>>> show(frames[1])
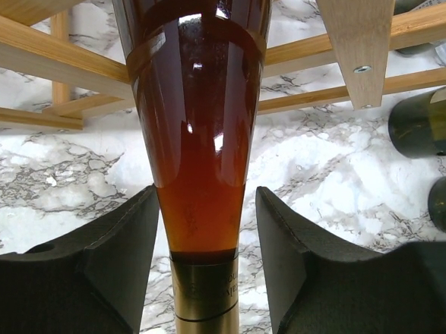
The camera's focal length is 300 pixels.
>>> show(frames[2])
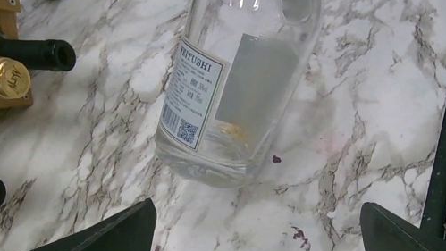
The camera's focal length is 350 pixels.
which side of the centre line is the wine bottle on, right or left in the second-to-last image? Right.
